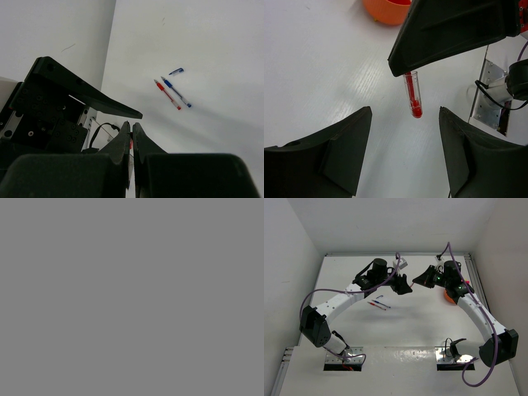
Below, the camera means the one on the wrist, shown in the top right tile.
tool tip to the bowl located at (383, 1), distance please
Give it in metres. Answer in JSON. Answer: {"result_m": 0.314}
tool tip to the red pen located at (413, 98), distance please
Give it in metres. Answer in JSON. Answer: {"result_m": 0.020}
